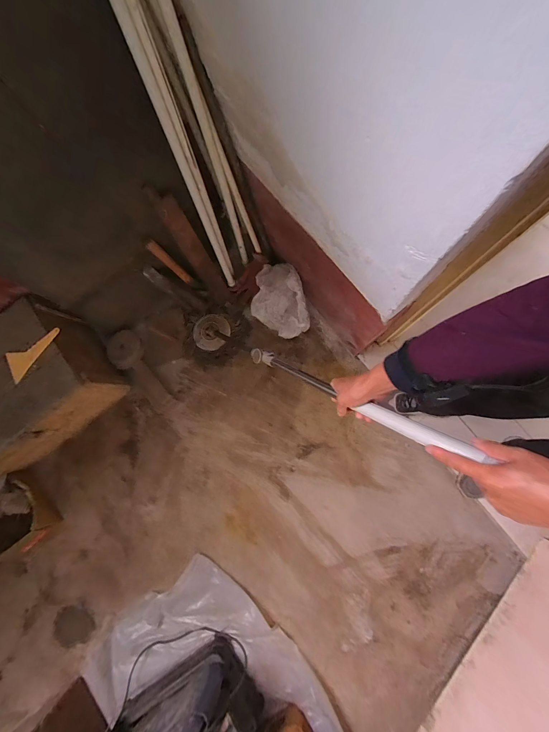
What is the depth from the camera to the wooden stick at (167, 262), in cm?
101.0
